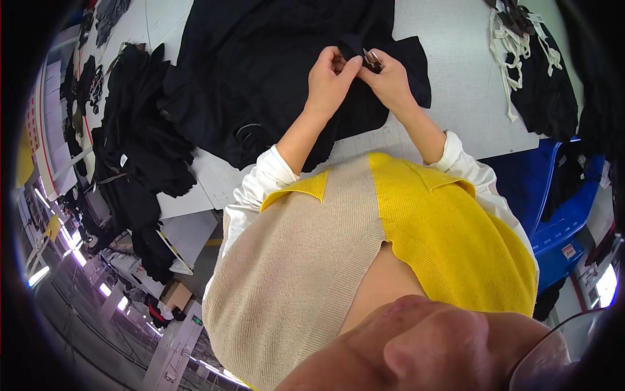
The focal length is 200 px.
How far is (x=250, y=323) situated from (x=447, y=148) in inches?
13.93

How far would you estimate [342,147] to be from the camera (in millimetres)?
493

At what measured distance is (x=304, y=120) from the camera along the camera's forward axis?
0.276 m

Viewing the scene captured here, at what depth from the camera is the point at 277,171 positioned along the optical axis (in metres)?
0.299

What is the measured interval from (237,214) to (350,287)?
0.205 meters

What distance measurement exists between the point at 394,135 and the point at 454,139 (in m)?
0.189

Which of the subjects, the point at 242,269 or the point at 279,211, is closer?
the point at 242,269

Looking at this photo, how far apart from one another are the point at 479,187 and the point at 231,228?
0.407m

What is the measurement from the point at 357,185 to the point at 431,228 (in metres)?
0.111

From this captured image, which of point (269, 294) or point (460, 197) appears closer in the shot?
point (269, 294)

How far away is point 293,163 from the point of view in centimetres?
30.9

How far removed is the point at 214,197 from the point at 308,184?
0.544m

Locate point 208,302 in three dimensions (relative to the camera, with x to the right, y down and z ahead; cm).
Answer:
(-12.2, 12.0, 16.2)

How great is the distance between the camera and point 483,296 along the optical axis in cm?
13.0

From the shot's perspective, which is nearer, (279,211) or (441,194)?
(441,194)

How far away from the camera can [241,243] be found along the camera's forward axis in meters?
0.203

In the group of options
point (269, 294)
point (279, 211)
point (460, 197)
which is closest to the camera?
point (269, 294)

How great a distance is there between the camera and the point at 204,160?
584 millimetres

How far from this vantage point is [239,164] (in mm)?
448

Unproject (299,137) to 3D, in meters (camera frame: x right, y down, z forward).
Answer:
(-0.034, -0.075, 0.284)

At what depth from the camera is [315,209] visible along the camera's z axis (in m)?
0.238

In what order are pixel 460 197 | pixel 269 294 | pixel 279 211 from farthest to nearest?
pixel 279 211 → pixel 460 197 → pixel 269 294

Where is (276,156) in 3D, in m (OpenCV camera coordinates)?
(-0.074, -0.051, 0.306)
